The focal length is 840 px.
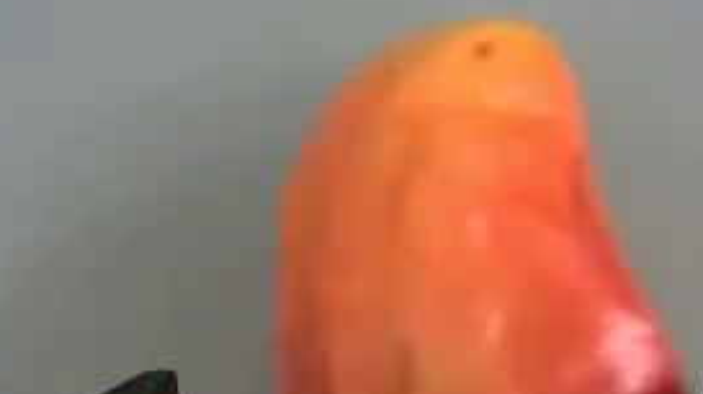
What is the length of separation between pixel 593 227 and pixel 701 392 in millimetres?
55

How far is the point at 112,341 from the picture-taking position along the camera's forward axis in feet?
0.53

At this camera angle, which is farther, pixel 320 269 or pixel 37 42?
pixel 37 42

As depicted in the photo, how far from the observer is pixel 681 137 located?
17.9cm

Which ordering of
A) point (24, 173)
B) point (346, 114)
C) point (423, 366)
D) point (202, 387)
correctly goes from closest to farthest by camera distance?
point (423, 366), point (346, 114), point (202, 387), point (24, 173)

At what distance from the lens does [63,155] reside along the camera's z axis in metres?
0.18

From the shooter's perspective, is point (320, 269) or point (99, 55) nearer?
point (320, 269)

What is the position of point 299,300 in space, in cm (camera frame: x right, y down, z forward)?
(-0.7, 1.5, 12.2)

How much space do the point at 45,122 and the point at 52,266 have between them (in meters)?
0.03

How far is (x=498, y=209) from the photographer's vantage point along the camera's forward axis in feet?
0.38

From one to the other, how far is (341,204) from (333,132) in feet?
0.05

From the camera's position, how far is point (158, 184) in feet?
0.58

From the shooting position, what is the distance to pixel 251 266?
16.7cm

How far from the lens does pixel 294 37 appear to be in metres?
0.19

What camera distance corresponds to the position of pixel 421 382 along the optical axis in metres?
0.10

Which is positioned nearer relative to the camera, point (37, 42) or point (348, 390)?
point (348, 390)

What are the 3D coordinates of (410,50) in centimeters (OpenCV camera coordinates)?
(0.9, -2.3, 13.5)

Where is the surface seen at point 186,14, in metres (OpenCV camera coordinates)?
(-0.037, -0.041, 0.194)

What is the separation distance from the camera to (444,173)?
4.66 inches

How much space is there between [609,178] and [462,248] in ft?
0.24

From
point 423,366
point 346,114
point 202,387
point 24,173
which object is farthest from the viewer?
point 24,173
